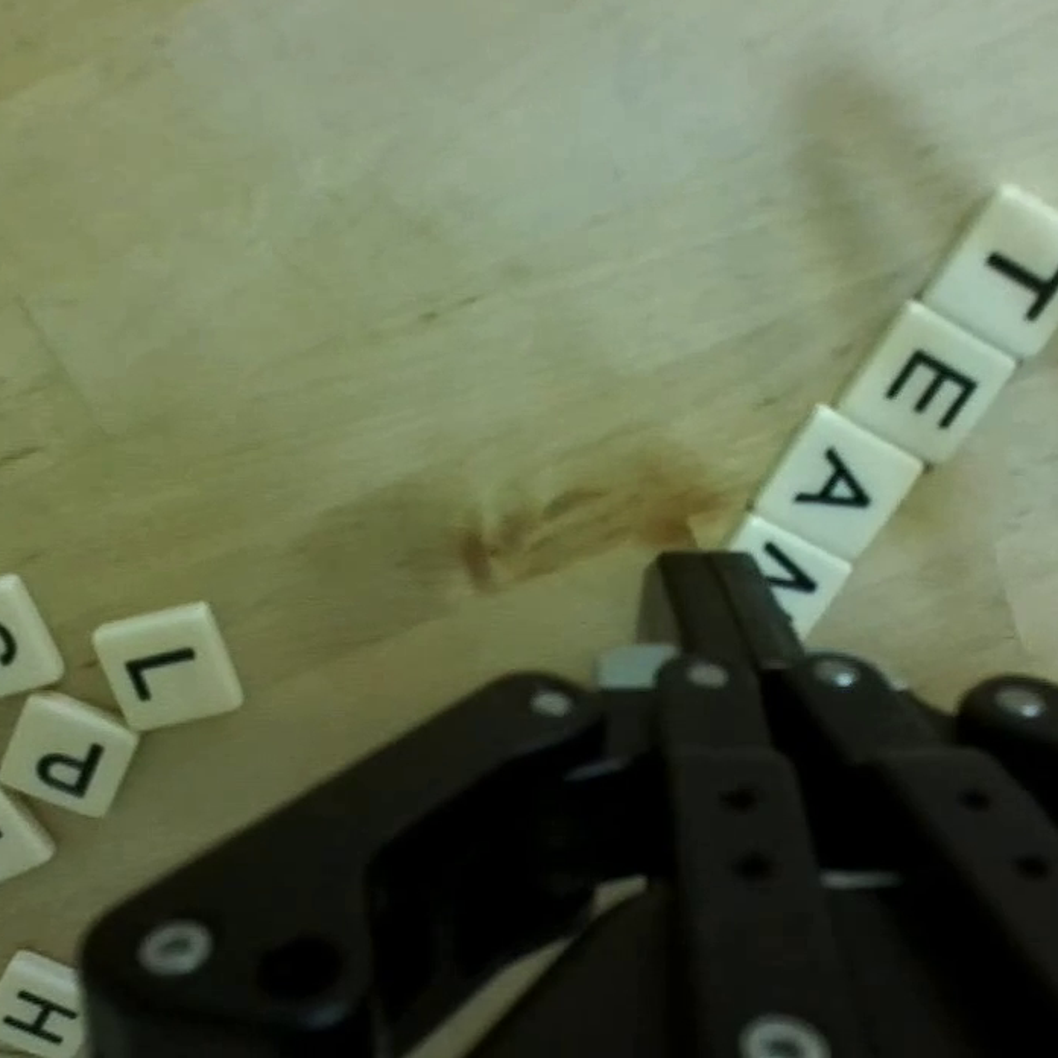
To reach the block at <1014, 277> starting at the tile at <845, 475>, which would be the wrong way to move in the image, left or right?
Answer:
left
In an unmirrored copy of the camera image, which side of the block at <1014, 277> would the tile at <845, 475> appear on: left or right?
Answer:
left
